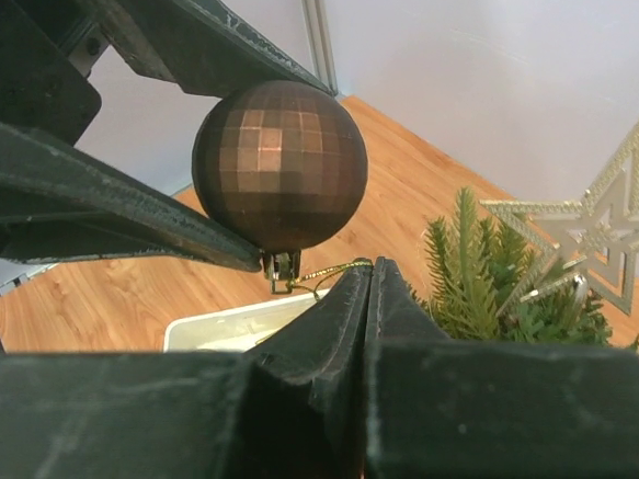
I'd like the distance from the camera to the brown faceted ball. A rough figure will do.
about 11 cm
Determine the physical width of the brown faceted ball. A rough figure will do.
about 5 cm
